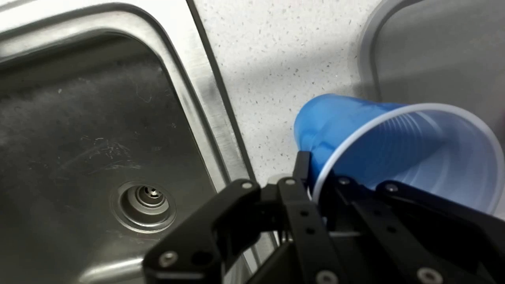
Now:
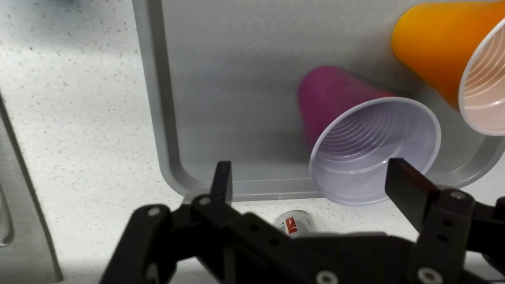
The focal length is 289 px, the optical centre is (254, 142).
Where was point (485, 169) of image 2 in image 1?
out of view
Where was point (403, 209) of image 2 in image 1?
on the gripper
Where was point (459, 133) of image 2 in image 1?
out of view
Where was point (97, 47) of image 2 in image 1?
hidden
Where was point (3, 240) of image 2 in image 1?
out of view
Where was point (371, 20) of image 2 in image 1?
out of view
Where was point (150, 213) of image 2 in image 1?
on the gripper
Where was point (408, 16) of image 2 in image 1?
out of view
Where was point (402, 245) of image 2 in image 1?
on the gripper
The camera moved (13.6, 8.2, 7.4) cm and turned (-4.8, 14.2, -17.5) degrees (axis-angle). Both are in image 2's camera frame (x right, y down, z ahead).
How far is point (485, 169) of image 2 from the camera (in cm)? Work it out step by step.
Same point in image 1: out of view, so can't triangulate
Depth by eye ≈ 37.0 cm
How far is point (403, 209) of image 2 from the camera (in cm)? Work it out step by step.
Same point in image 1: it moves with the camera, so can't triangulate
Depth by eye ≈ 14.3 cm
